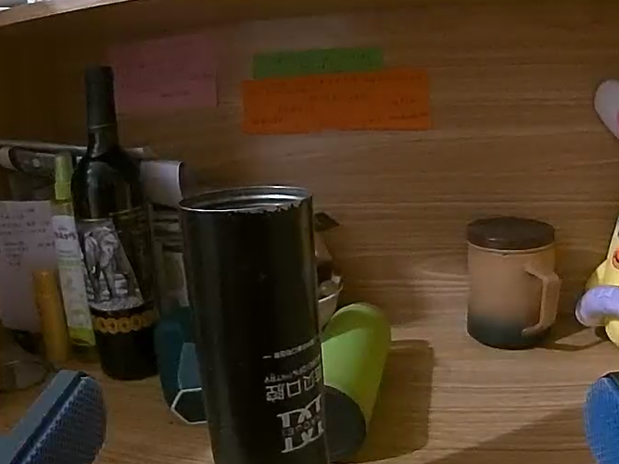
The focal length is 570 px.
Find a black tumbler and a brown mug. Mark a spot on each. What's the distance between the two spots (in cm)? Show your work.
Black tumbler: pixel (247, 240), depth ≈ 24.2 cm
Brown mug: pixel (510, 252), depth ≈ 51.8 cm
Difference across the image ≈ 19.9 cm
Depth difference = 51.8 - 24.2 = 27.6 cm
Straight-line distance = √(difference across the image² + depth difference²) = √(19.9² + 27.6²) = 34.0 cm
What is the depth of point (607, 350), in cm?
52.0
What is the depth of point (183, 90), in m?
0.649
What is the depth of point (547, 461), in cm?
36.2
